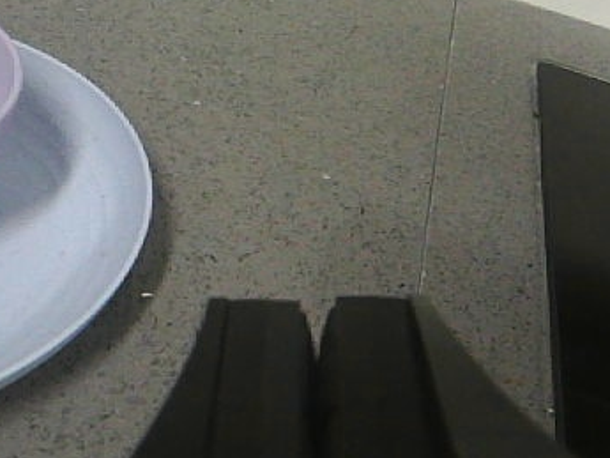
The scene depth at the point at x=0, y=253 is 33.2 centimeters.
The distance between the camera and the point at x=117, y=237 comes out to 33.6 centimeters.
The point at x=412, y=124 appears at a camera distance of 49.0 centimeters.
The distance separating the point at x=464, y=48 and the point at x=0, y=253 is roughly 35.3 centimeters.
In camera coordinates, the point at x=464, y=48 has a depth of 57.6 centimeters.
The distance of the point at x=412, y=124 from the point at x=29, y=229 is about 23.0 centimeters.
